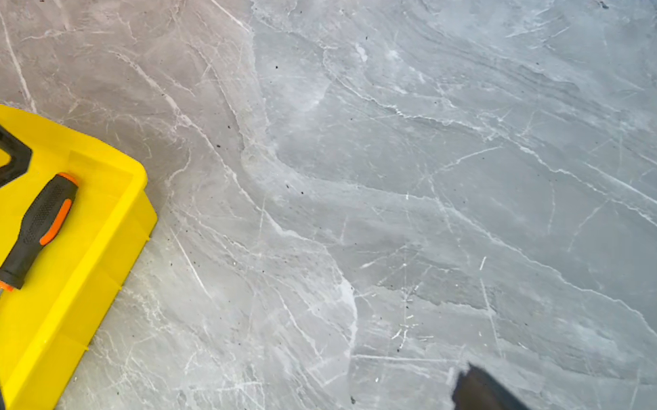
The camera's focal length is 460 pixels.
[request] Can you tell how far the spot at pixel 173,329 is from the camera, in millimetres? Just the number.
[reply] 352
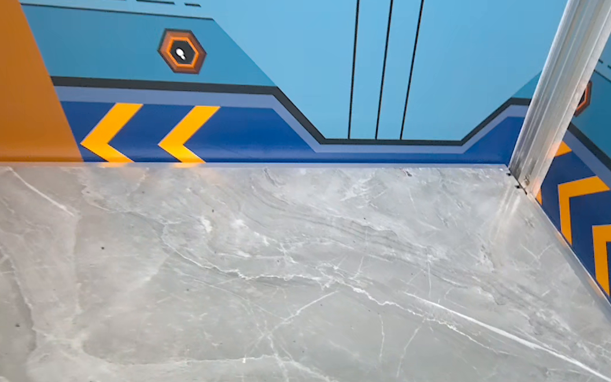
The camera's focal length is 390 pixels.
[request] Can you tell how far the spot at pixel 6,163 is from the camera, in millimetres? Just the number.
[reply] 537
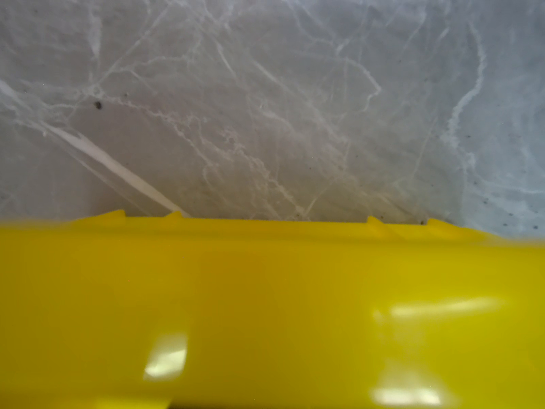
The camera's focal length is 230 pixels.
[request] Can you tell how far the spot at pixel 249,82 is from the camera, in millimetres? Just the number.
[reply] 89
